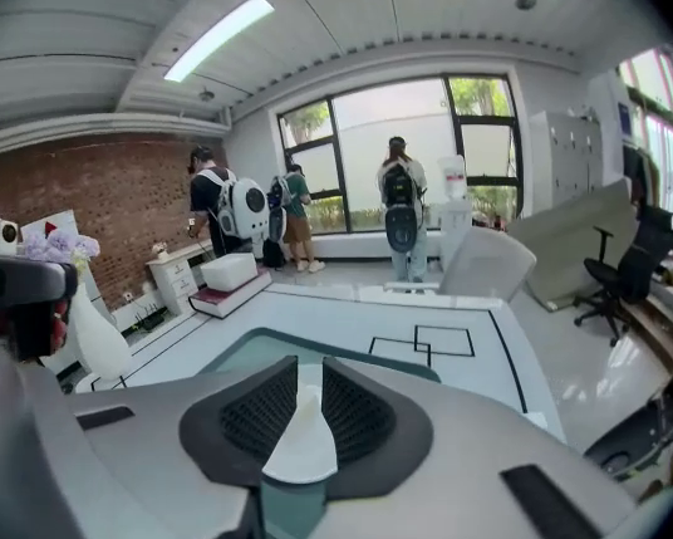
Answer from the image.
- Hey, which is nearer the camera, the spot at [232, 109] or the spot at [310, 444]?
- The spot at [310, 444].
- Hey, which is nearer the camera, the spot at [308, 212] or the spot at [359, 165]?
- The spot at [359, 165].
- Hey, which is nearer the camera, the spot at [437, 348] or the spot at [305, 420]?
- The spot at [305, 420].
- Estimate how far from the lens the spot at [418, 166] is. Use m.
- 1.70 m.
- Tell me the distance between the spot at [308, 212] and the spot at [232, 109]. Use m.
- 2.36 m.
